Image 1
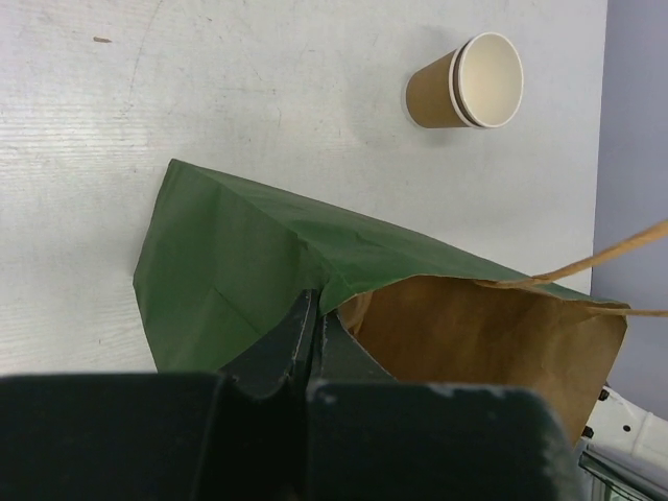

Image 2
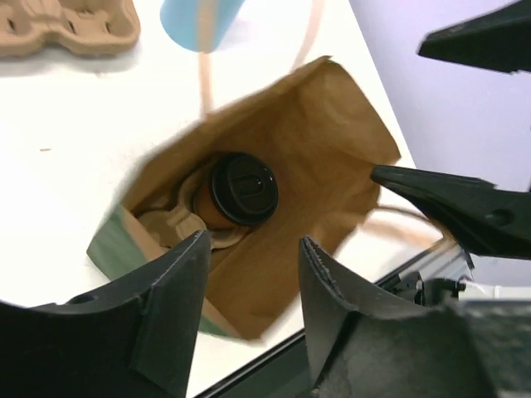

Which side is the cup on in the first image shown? Right
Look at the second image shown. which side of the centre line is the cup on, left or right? Left
